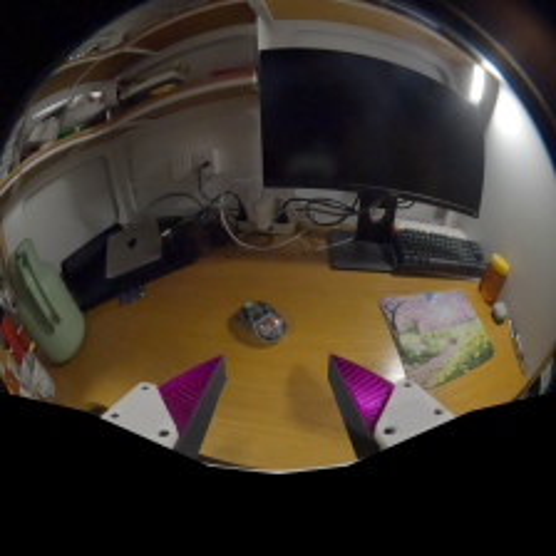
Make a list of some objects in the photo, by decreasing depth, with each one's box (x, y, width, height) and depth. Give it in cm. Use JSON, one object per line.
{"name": "white wall socket", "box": [171, 156, 18, 23], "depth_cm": 60.9}
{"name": "white wall socket", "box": [189, 149, 32, 25], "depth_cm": 59.8}
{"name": "white power strip", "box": [238, 196, 57, 40], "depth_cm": 57.3}
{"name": "black keyboard", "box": [395, 228, 91, 50], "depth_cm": 45.2}
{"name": "computer mouse", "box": [233, 300, 55, 45], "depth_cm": 35.2}
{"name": "floral mouse pad", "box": [380, 290, 114, 100], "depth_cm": 31.5}

